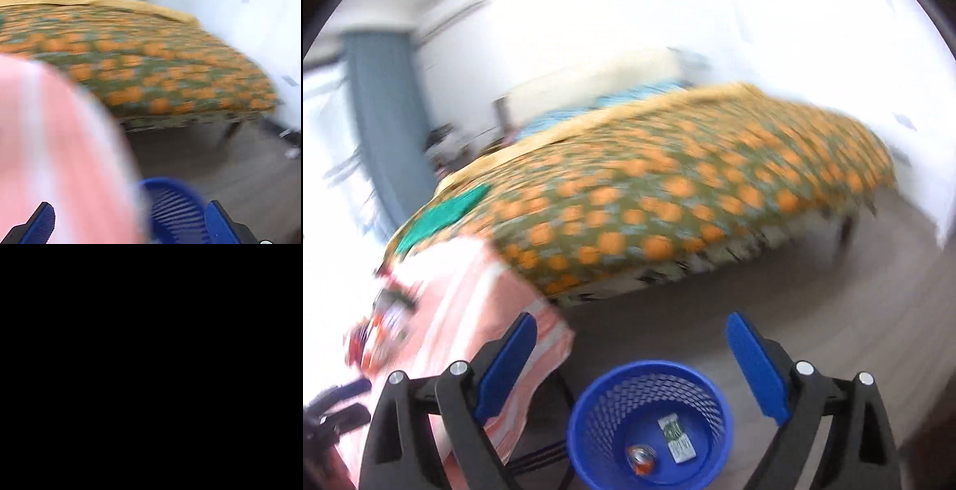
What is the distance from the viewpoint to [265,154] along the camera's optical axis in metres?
1.29

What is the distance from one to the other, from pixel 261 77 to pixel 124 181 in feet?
3.37

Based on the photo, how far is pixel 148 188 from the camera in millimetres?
523

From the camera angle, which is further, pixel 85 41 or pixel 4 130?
pixel 85 41

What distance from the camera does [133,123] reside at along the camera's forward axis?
72.4 centimetres

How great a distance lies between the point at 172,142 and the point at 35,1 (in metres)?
1.03

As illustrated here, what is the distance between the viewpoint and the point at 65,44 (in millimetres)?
464

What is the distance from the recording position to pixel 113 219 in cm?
16.1

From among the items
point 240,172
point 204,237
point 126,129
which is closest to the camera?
point 204,237

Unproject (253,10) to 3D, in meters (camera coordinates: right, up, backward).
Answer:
(1.038, 1.139, -1.642)

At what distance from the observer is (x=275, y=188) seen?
1.04 metres

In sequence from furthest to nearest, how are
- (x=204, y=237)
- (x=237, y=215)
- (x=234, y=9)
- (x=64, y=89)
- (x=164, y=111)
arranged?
(x=234, y=9)
(x=237, y=215)
(x=164, y=111)
(x=204, y=237)
(x=64, y=89)

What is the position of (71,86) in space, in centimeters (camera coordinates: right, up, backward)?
(-12.5, 6.0, -30.9)

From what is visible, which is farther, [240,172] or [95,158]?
[240,172]

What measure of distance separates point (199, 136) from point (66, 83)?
3.105 ft

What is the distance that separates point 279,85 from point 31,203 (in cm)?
193.6

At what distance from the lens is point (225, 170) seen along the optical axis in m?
1.01

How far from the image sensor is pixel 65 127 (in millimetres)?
232

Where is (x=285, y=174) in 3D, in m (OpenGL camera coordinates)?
(0.972, -0.330, -1.202)

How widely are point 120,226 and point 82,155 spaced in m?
0.09

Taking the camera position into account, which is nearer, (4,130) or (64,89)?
(4,130)

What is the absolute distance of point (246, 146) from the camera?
126.7 cm

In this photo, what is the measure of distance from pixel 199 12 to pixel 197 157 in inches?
78.36
